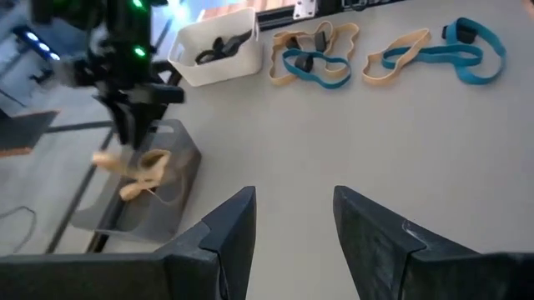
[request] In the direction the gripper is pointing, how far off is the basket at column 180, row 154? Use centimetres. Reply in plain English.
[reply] In the gripper's forward direction, the gap from the tips to the basket at column 180, row 154 measures 32 centimetres.
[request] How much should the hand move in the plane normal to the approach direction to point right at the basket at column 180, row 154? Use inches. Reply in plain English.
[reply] To center the basket at column 180, row 154 on the tool axis, the gripper moves 6 inches left and 4 inches down.
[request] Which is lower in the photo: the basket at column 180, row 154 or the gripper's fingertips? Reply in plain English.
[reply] In the photo, the gripper's fingertips appear lower than the basket at column 180, row 154.
